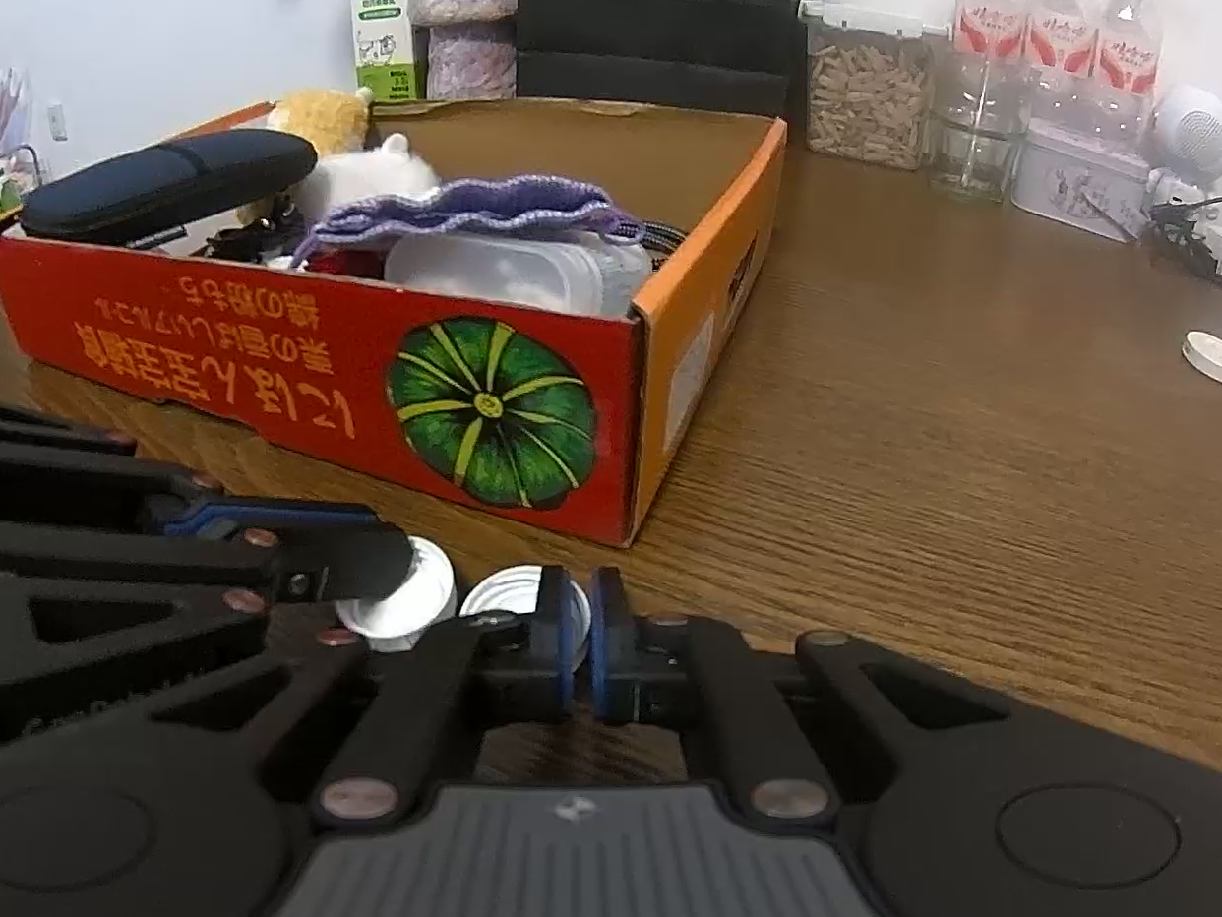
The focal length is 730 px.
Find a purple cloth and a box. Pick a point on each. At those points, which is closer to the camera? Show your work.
Purple cloth: at (529, 204), depth ≈ 21.6 cm
Box: at (371, 377), depth ≈ 19.4 cm
Comparison: 19.4 < 21.6
Closer: box
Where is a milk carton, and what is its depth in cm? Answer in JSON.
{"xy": [382, 30], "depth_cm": 69.4}
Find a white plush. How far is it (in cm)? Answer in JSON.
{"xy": [349, 177], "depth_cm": 34.4}
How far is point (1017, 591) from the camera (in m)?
0.178
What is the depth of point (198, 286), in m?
0.202
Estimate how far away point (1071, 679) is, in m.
0.151
